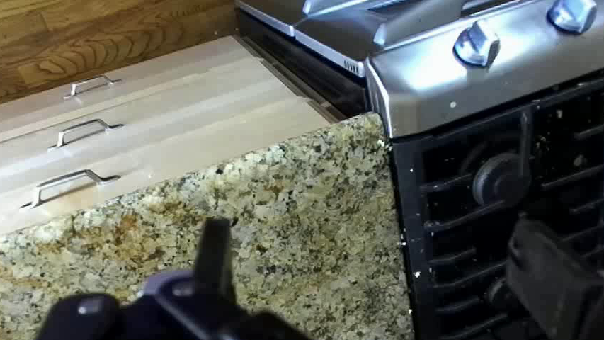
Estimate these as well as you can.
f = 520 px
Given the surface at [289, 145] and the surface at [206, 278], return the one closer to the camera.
The surface at [206, 278]
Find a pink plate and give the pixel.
Pink plate not visible
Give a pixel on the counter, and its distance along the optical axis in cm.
[309, 248], 65.9 centimeters
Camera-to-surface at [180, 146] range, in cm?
Around 68.2 centimeters
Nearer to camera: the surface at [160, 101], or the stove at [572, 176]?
The stove at [572, 176]
